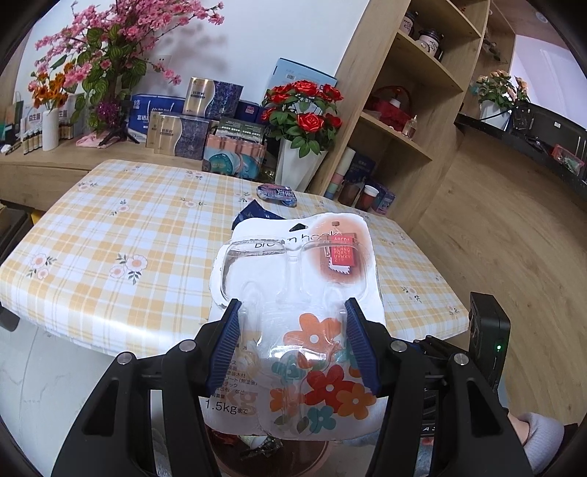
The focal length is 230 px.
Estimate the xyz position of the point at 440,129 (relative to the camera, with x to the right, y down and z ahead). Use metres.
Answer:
(0.645, -0.497, 0.735)

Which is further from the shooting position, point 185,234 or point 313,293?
point 185,234

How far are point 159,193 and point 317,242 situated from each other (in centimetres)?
50.0

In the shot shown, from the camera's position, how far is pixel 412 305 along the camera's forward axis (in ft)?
1.604

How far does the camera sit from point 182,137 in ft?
2.389

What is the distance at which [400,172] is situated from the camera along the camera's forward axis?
966mm

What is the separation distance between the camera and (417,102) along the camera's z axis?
848mm

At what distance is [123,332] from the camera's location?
21.9cm

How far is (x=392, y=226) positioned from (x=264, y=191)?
0.574 metres

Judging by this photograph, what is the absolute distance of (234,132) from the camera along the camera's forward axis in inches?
29.62

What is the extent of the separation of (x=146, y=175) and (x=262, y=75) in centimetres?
67.9

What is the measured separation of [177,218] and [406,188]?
0.944 metres

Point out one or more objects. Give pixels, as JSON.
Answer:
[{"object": "empty plastic hook package", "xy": [296, 293]}, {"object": "pink trash bin", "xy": [271, 455]}]

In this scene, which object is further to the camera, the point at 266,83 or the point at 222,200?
the point at 266,83

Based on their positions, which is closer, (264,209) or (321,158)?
(264,209)

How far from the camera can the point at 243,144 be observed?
2.177ft

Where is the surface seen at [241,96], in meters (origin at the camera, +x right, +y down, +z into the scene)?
(-0.226, -0.663, 0.841)

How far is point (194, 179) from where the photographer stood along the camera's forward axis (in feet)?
1.971
